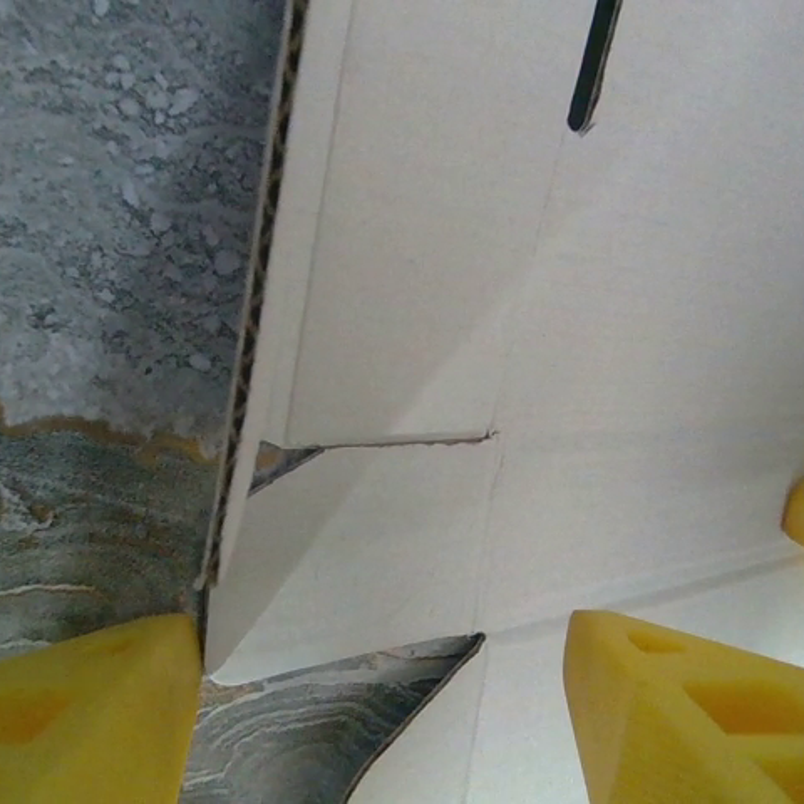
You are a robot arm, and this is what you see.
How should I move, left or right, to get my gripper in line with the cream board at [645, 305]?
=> right
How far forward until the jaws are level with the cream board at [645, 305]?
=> 5.8 cm
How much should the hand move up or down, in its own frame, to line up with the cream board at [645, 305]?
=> up by 3.3 cm
